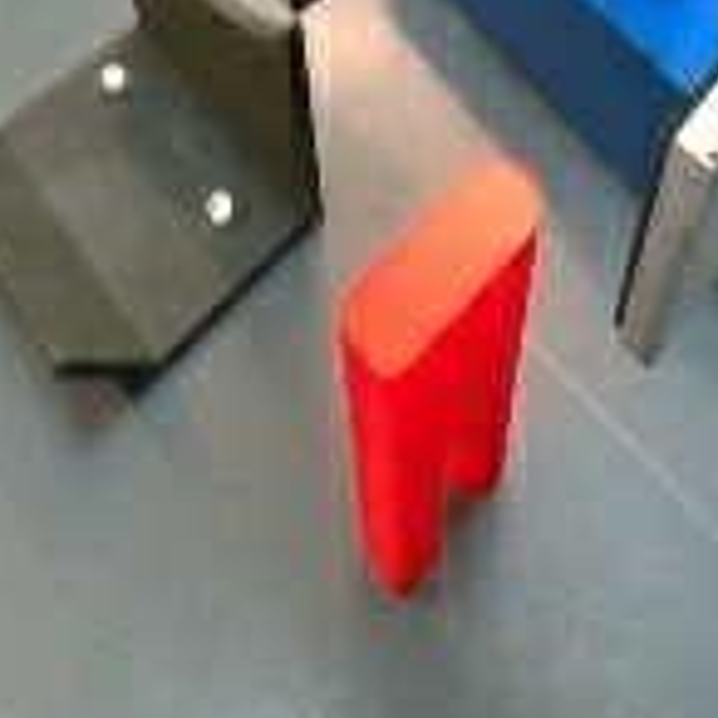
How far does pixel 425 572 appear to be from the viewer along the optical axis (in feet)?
0.799

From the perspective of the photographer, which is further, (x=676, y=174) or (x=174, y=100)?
(x=174, y=100)

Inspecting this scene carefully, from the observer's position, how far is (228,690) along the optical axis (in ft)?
0.777

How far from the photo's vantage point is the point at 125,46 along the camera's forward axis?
0.340 meters

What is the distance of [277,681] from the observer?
237 millimetres

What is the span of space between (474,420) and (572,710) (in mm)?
75

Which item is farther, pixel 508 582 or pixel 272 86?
pixel 272 86

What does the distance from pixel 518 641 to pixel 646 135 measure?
0.486ft

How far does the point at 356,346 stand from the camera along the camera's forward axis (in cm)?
16.2

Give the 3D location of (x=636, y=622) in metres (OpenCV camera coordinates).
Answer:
(0.086, 0.061, 0.234)

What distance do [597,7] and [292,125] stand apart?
11.8 cm

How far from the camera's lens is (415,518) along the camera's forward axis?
8.36 inches

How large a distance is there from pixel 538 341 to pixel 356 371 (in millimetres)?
126

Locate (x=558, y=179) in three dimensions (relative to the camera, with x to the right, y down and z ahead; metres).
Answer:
(0.081, -0.055, 0.305)

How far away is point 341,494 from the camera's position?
258 millimetres

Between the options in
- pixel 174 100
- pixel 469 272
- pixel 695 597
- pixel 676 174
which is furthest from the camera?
pixel 174 100

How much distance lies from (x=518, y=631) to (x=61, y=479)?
0.505ft

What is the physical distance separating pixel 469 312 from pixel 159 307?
0.151 m

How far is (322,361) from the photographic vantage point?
0.279m

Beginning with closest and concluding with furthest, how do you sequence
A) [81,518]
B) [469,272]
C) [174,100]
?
[469,272]
[81,518]
[174,100]

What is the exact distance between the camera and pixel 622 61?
0.274 m

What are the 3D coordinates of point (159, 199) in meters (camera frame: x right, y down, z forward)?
(-0.077, -0.047, 0.304)
